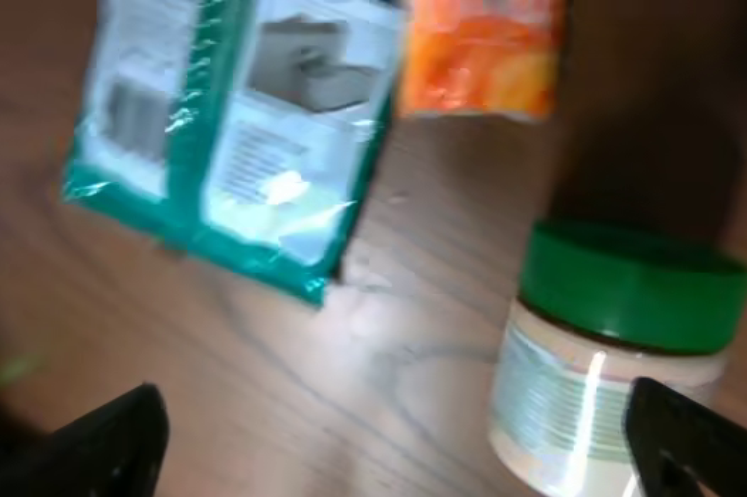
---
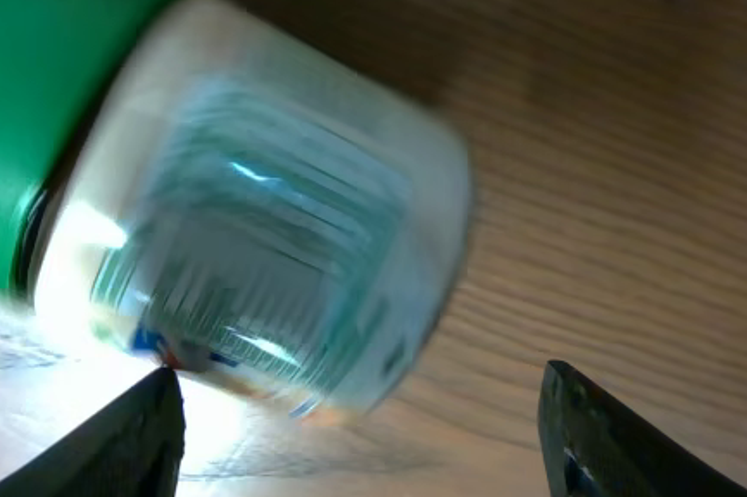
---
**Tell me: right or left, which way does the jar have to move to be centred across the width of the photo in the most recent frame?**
Right

